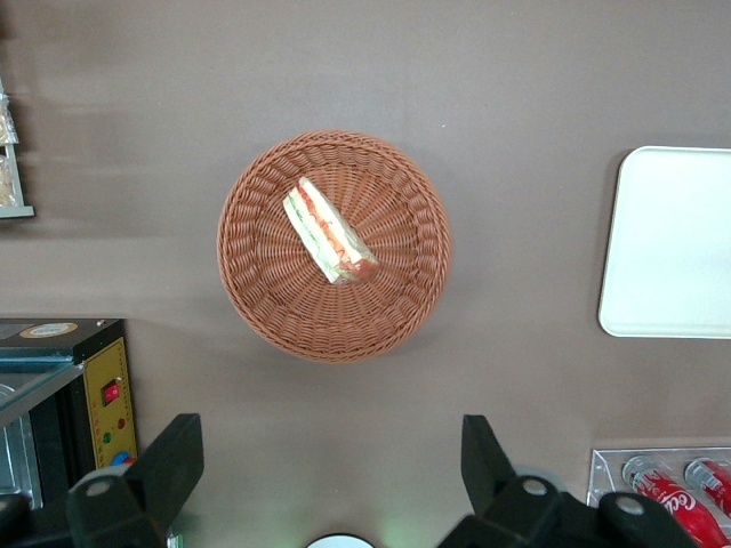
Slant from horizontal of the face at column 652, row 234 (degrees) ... 0 deg
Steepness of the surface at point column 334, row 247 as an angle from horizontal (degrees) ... 40 deg
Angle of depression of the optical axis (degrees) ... 79 deg
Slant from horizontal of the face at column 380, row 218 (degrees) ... 1 deg
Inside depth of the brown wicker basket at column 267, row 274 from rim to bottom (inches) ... 1.7 in
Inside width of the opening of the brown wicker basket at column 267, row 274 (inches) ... 10.7 in
